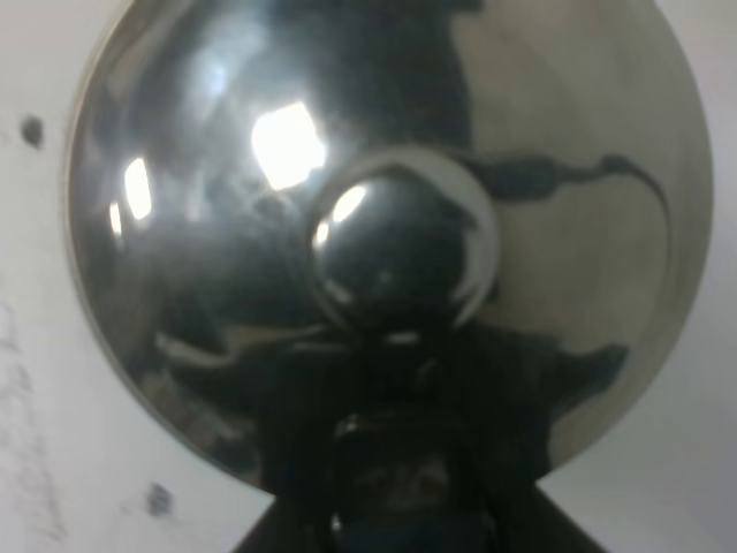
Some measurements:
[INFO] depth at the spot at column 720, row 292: 32.4cm
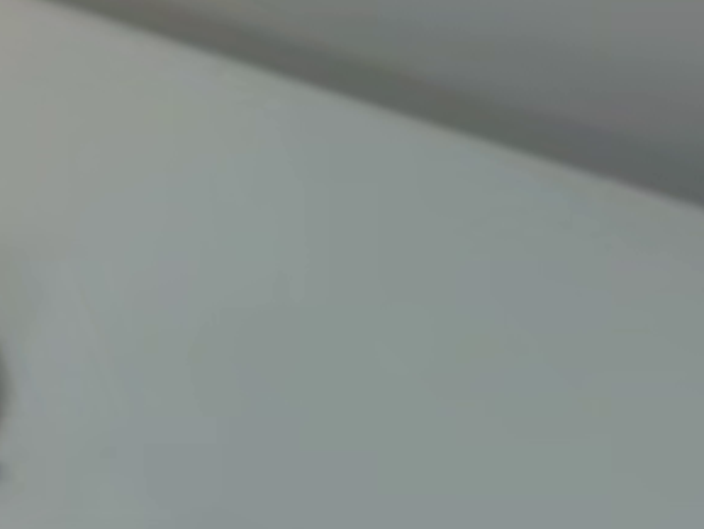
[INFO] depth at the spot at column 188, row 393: 52.0cm
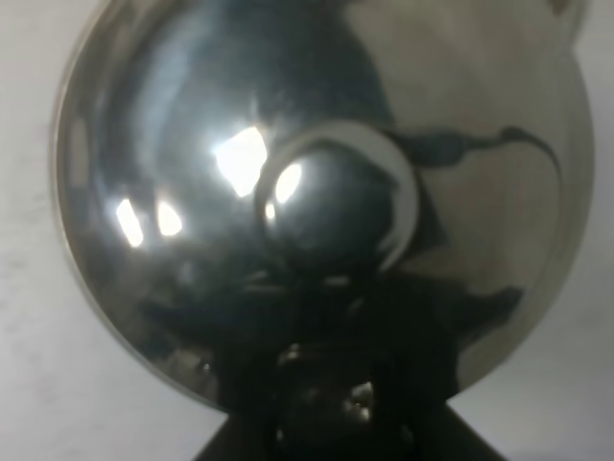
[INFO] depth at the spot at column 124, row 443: 25.6cm
